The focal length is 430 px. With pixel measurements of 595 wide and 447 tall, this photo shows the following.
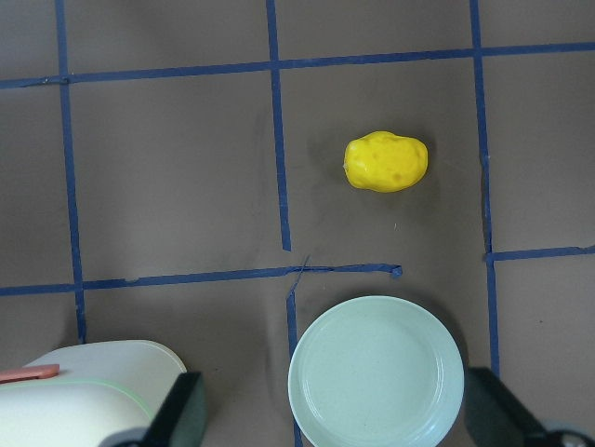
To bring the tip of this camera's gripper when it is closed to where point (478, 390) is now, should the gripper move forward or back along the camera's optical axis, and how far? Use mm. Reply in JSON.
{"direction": "back", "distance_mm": 25}

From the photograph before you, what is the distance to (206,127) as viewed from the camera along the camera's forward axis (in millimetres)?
501

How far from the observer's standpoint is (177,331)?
50.8 centimetres

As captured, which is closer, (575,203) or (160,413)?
(160,413)

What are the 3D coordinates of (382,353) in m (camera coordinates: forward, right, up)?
(0.503, 0.097, -0.151)

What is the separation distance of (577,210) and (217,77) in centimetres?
45.1

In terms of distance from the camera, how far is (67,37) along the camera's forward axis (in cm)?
49.6

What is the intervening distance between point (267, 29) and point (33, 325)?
44.0 centimetres

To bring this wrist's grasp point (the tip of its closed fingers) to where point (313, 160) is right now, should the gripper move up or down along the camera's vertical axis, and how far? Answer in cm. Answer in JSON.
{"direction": "up", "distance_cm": 13.1}

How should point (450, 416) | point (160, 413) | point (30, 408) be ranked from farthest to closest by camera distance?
point (450, 416), point (30, 408), point (160, 413)

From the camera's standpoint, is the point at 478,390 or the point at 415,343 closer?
the point at 478,390

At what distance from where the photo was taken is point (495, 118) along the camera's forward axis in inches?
19.88

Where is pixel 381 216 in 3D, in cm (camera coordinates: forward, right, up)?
(50.7, 9.6, 0.8)

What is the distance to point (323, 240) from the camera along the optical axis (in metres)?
0.507

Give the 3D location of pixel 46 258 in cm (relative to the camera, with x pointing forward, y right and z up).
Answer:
(50.3, -29.5, -4.1)

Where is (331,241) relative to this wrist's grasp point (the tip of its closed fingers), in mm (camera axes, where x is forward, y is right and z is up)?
(347, 26, 36)

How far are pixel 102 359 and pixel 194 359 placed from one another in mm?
119

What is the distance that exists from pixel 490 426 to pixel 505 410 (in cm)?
1.2

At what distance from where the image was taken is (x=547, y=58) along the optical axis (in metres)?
0.503

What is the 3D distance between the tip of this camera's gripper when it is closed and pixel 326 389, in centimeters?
36.7

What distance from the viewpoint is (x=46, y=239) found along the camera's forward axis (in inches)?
19.78

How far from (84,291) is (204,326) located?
14.6 cm

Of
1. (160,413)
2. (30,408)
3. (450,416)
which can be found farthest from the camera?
(450,416)

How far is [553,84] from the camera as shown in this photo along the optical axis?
504mm

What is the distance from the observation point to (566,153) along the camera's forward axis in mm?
507

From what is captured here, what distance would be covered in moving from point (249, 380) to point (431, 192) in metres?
0.308

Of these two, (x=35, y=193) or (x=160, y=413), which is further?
(x=35, y=193)
